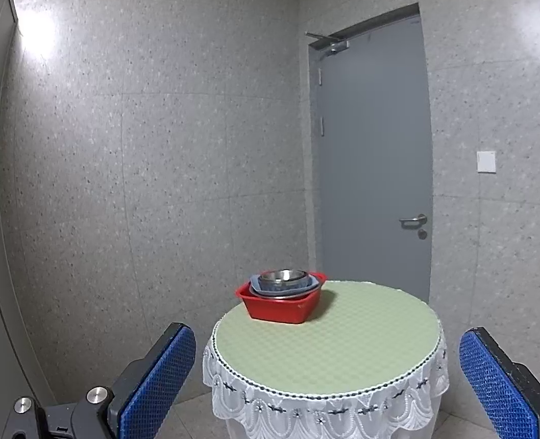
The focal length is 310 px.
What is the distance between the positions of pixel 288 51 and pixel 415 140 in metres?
1.006

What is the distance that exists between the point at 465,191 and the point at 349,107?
77.7 centimetres

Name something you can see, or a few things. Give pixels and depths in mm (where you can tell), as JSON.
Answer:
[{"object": "steel bowl", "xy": [283, 276]}, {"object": "red basin", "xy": [280, 306]}, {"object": "grey closed door", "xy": [371, 155], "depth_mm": 1462}, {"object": "round table", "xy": [341, 347]}]

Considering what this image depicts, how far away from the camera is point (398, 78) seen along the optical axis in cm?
125.4

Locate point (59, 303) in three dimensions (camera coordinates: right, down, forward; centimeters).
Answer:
(-101.3, 38.1, 122.2)

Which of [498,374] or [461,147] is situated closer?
[498,374]

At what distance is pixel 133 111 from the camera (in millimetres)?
1331

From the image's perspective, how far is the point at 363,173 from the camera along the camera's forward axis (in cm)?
152.8

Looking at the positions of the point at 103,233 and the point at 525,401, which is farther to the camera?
the point at 103,233

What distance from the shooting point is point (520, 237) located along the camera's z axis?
859 mm

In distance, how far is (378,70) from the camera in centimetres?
134.5

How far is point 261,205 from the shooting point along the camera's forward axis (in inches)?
70.56

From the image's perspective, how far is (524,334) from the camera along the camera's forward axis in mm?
838

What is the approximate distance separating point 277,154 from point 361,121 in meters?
0.530

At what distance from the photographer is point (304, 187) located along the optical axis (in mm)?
1930

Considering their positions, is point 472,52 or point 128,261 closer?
point 472,52

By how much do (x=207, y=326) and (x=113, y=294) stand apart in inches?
21.97

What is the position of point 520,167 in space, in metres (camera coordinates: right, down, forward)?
(0.858, -0.190, 0.837)
